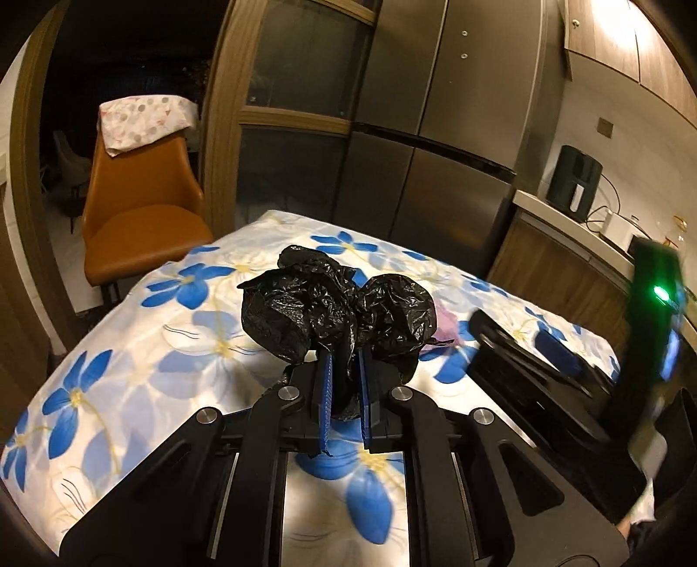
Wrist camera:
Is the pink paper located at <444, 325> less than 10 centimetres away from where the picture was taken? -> no
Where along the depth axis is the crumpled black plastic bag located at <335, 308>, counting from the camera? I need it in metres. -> 0.110
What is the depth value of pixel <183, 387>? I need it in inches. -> 5.8
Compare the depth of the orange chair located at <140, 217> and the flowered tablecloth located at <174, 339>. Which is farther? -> orange chair
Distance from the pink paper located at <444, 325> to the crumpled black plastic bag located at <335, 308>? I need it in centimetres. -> 16.7
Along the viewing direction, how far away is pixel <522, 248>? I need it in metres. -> 0.770
